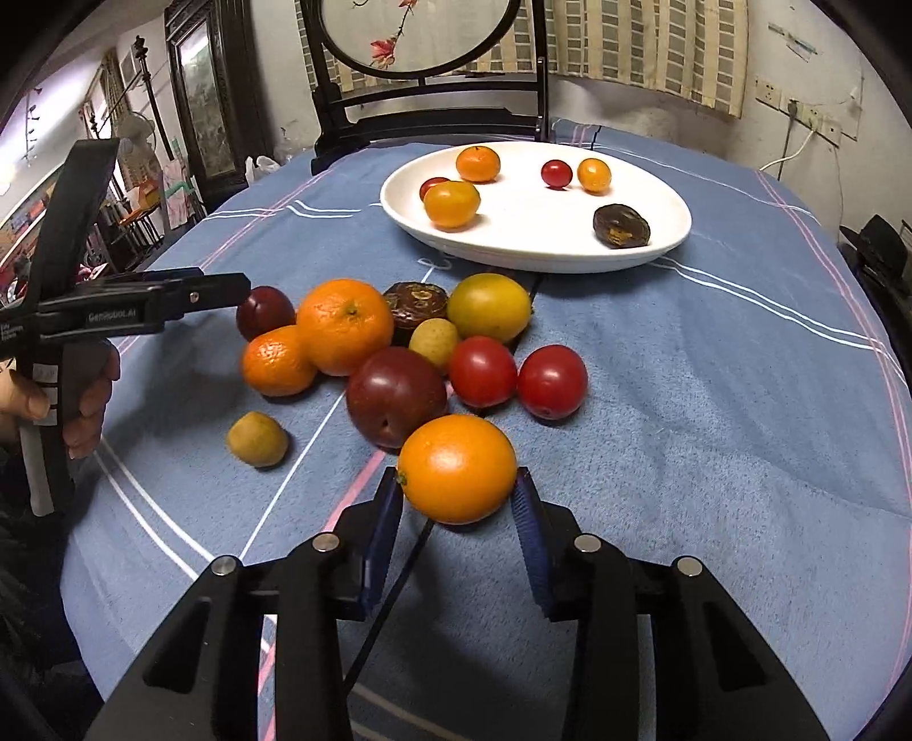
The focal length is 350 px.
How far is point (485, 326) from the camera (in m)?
0.16
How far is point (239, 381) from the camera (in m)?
0.19
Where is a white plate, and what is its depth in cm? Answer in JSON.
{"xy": [527, 224], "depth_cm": 24.8}
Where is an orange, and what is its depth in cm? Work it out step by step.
Pixel: (457, 464)
Edge pixels: (404, 492), (511, 446)
Size in pixels = √((511 − 404)² + (492 − 446)²) = 116 px
Actual size ≈ 3.7 cm
Depth = focal length × actual size / size in pixels = 350 × 3.7 / 116 = 11.2 cm
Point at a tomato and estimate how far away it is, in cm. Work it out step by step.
Pixel: (552, 382)
Edge pixels: (552, 345), (552, 420)
Size in pixels = 420 − 345 = 75 px
Actual size ≈ 3.2 cm
Depth = focal length × actual size / size in pixels = 350 × 3.2 / 75 = 14.9 cm
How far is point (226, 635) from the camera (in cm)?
4.2
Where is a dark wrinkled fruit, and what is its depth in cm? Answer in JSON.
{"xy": [619, 224], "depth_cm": 20.3}
